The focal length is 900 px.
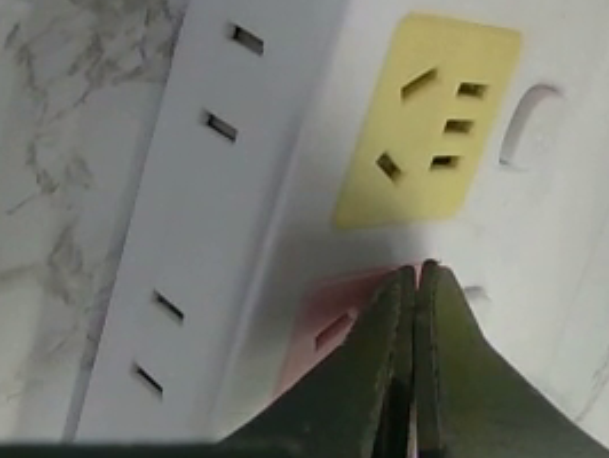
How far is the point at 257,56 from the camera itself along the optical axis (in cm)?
12.3

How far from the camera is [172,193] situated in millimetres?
138

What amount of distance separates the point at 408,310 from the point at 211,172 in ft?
0.11

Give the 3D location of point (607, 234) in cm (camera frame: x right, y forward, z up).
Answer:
(10.1, 28.9, -0.2)

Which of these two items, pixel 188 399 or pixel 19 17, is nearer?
pixel 19 17

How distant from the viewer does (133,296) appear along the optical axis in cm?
14.7

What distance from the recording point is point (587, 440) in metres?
0.08

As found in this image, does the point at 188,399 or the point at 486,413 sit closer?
the point at 486,413

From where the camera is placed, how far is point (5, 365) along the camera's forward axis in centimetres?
14.5

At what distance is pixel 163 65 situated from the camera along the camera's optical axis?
0.448 feet

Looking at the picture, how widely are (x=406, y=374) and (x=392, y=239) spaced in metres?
0.04

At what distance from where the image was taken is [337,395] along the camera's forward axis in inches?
3.67

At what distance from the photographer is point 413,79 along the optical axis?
0.13m

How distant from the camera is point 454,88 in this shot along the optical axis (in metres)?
0.13

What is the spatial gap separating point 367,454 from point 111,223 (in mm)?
80

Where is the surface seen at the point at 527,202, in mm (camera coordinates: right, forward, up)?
(43, 170, 5)

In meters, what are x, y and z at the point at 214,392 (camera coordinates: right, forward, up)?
(-0.013, 0.135, -0.024)

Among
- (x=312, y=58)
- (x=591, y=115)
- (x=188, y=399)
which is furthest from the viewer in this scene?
(x=591, y=115)

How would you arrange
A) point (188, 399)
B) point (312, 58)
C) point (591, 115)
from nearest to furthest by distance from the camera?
point (312, 58), point (188, 399), point (591, 115)

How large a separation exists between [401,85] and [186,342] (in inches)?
1.96

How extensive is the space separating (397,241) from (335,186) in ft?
0.07
